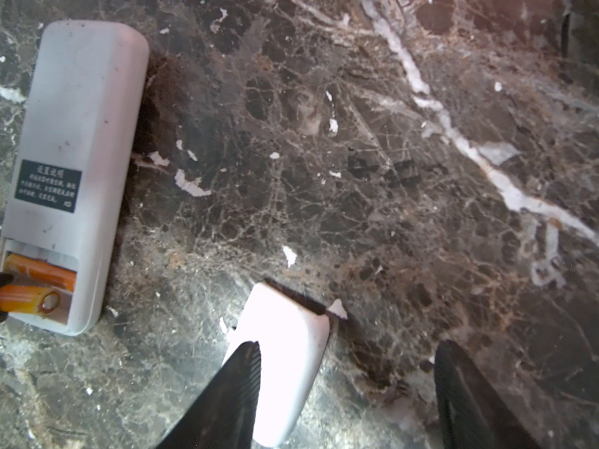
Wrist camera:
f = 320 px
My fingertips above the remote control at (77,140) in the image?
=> no
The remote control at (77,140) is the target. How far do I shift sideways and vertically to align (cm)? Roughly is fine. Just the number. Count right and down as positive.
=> (-12, -4)
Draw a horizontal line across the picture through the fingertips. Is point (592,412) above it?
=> no
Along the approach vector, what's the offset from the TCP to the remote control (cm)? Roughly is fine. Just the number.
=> 7
